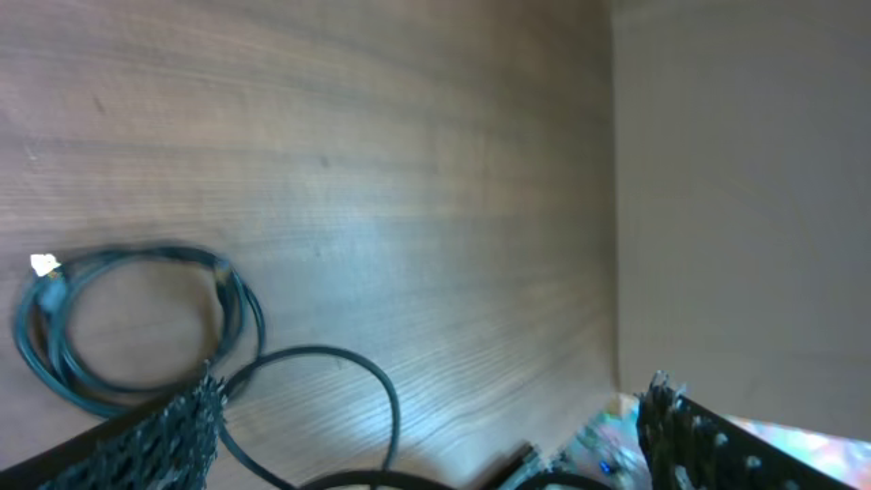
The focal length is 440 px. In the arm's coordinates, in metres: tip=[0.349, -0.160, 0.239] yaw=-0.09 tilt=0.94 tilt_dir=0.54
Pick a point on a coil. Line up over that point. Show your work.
Coil: at (123, 320)
Going straight down, the gripper lands at: (123, 309)
Offset right in the image ≈ 0.000 m
Offset up in the image ≈ -0.006 m
Image right, in the arm's axes = (cos(yaw), sin(yaw)) = (cos(-0.09), sin(-0.09)) = (0.996, -0.090)
Image up, in the arm's axes = (-sin(yaw), cos(yaw)) = (0.090, 0.996)
Move = offset right × image right + offset up × image up = 0.000 × (0.996, -0.090) + (-0.006) × (0.090, 0.996) = (-0.001, -0.006) m
Target = tip + move = (0.349, -0.160) + (-0.001, -0.006) = (0.348, -0.166) m
Length of the move = √((-0.001)² + (-0.006)²) = 0.006 m
Lined up already (within 0.02 m)? 0.006 < 0.02, so yes
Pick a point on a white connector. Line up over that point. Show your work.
White connector: at (44, 266)
Going straight down, the gripper lands at: (123, 309)
Offset right in the image ≈ -0.038 m
Offset up in the image ≈ 0.027 m
Image right, in the arm's axes = (cos(yaw), sin(yaw)) = (cos(-0.09), sin(-0.09)) = (0.996, -0.090)
Image up, in the arm's axes = (-sin(yaw), cos(yaw)) = (0.090, 0.996)
Move = offset right × image right + offset up × image up = -0.038 × (0.996, -0.090) + 0.027 × (0.090, 0.996) = (-0.035, 0.030) m
Target = tip + move = (0.349, -0.160) + (-0.035, 0.030) = (0.314, -0.130) m
Length of the move = √((-0.035)² + 0.030²) = 0.046 m
Lined up already (within 0.02 m)? 0.046 ≥ 0.02, so no
